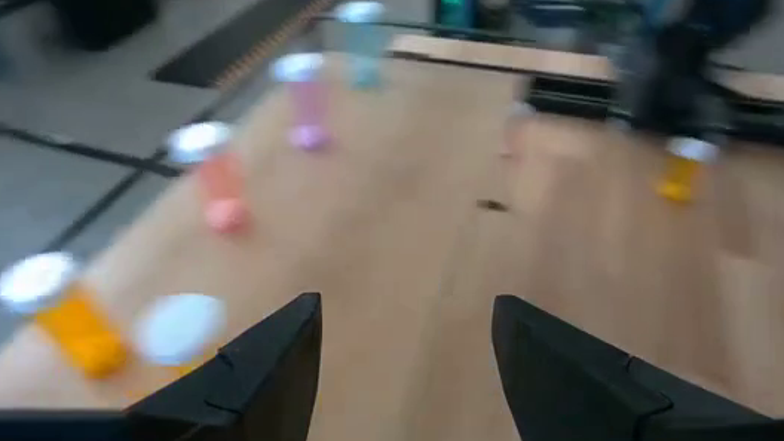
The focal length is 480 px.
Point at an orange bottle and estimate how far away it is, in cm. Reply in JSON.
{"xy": [37, 290], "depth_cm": 18.0}
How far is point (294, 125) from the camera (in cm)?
36.5
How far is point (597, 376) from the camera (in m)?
0.068
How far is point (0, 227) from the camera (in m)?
1.770
